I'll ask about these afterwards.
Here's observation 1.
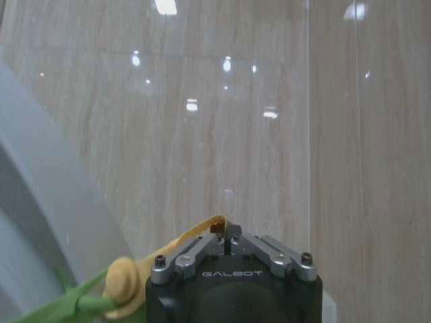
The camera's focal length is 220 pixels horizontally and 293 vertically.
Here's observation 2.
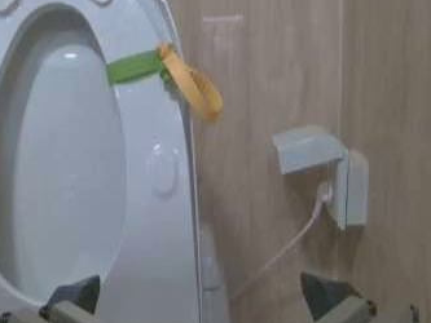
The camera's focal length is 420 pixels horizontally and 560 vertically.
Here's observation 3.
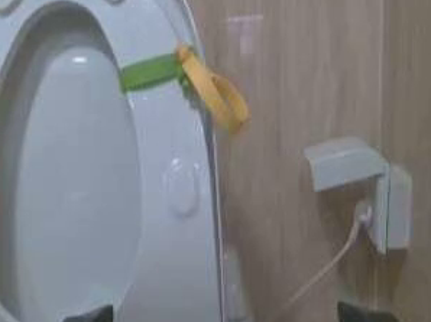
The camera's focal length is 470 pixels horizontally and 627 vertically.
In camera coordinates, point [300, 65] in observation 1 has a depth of 0.708 metres.
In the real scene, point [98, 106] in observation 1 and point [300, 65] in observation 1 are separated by 0.677 metres, point to point.
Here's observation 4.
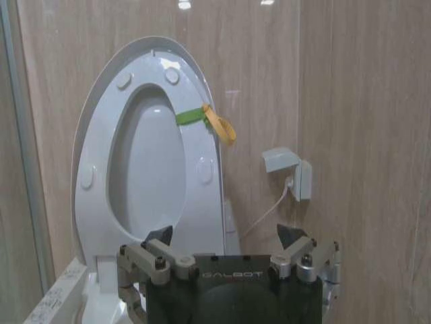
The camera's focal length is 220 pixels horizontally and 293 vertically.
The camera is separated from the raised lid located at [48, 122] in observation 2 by 0.578 metres.
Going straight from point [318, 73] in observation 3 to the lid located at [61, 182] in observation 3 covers 0.487 metres.
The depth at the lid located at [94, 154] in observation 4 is 0.541 metres.
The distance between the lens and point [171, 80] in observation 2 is 0.524 metres.
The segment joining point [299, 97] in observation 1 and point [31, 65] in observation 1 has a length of 0.907 metres.
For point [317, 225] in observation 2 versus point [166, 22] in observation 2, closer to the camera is point [166, 22] in observation 2.
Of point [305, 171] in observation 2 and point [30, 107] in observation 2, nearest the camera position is point [30, 107] in observation 2.
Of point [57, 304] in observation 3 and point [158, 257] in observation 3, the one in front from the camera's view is point [158, 257] in observation 3.
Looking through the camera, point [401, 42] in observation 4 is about 0.348 metres away.
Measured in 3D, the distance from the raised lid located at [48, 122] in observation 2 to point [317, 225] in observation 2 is 0.559 metres.
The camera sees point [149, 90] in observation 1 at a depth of 0.714 metres.
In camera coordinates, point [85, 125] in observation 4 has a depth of 0.551 metres.
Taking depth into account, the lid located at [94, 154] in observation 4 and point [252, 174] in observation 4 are 0.564 metres apart.
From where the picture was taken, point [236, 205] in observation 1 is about 0.670 metres away.
